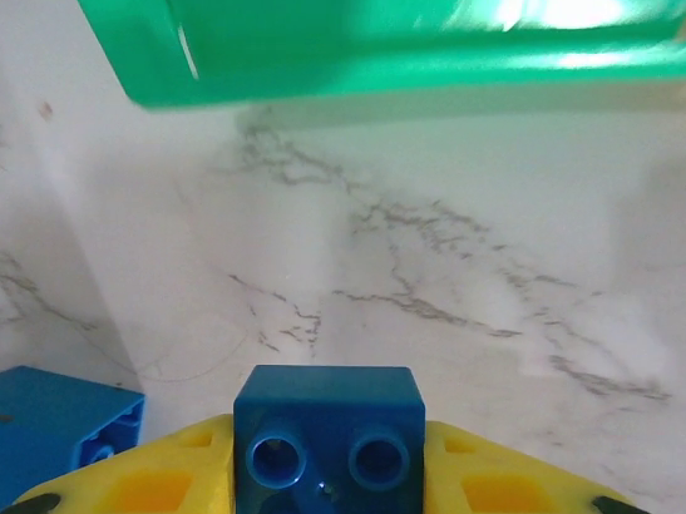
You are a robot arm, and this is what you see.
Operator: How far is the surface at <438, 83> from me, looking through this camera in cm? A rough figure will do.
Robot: 10
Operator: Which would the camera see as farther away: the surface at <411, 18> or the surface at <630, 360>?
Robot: surface at <630, 360>
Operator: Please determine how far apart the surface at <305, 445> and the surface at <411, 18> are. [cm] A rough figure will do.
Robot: 8
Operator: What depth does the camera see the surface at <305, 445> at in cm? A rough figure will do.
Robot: 8
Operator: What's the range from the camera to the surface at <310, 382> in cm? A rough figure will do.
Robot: 9
